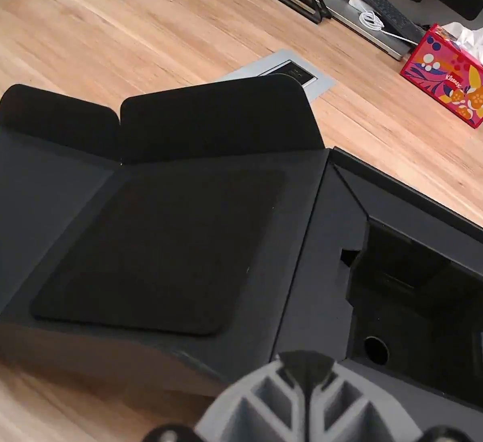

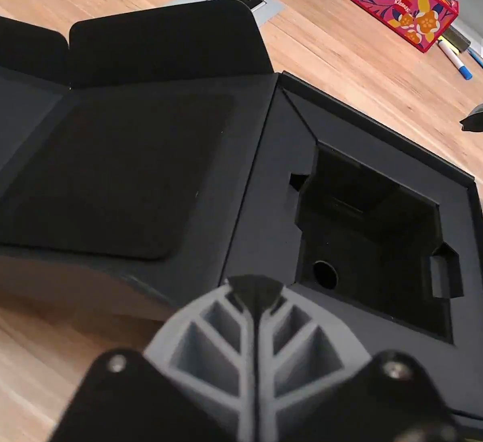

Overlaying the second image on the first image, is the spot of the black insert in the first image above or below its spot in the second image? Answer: below
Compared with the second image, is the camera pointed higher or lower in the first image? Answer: higher
